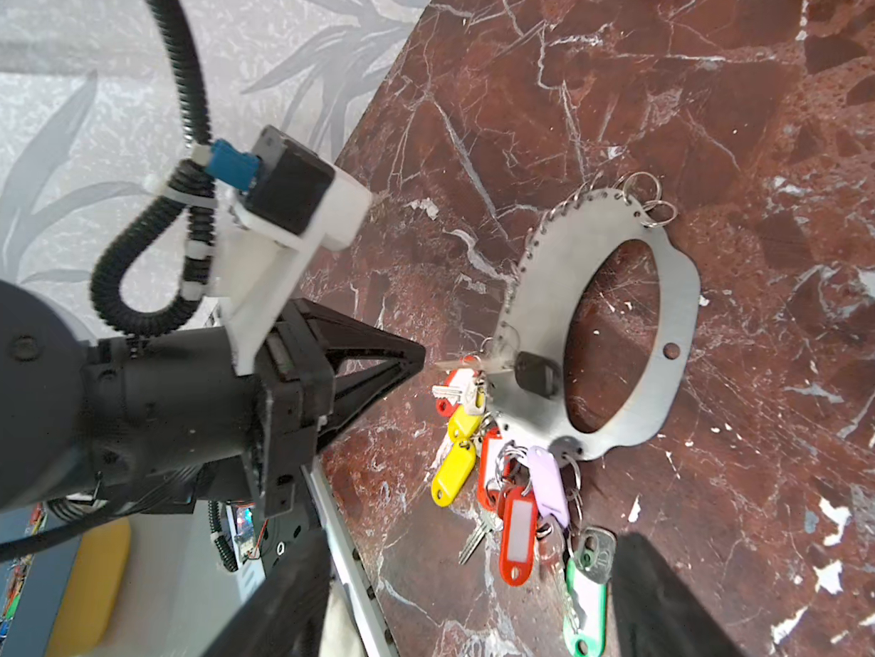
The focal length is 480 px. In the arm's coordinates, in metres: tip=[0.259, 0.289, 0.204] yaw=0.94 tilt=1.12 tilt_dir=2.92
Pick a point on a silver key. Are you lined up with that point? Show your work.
Silver key: pixel (488, 525)
Where the gripper would land, going straight down: (723, 556)
Gap right in the image ≈ -0.137 m
Gap up in the image ≈ 0.018 m
Image right, in the arm's axes = (cos(yaw), sin(yaw)) = (cos(0.94), sin(0.94)) = (0.590, 0.808)
Image up, in the arm's axes = (-sin(yaw), cos(yaw)) = (-0.808, 0.590)
Move = gap right · image right + gap up · image up = -0.137 · (0.590, 0.808) + 0.018 · (-0.808, 0.590) = (-0.095, -0.100) m
Target = tip + move = (0.259, 0.289) + (-0.095, -0.100) = (0.164, 0.189) m
Length of the move = √((-0.095)² + (-0.100)²) = 0.138 m
Lined up (within 0.02 m)? 0.138 ≥ 0.02, so no
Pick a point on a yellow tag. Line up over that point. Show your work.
Yellow tag: pixel (460, 462)
Where the gripper would land, going straight down: (723, 556)
Gap right in the image ≈ -0.154 m
Gap up in the image ≈ 0.055 m
Image right, in the arm's axes = (cos(yaw), sin(yaw)) = (cos(0.94), sin(0.94)) = (0.590, 0.808)
Image up, in the arm's axes = (-sin(yaw), cos(yaw)) = (-0.808, 0.590)
Move = gap right · image right + gap up · image up = -0.154 · (0.590, 0.808) + 0.055 · (-0.808, 0.590) = (-0.135, -0.092) m
Target = tip + move = (0.259, 0.289) + (-0.135, -0.092) = (0.124, 0.197) m
Length of the move = √((-0.135)² + (-0.092)²) = 0.163 m
Already lined up (within 0.02 m)? 0.163 ≥ 0.02, so no
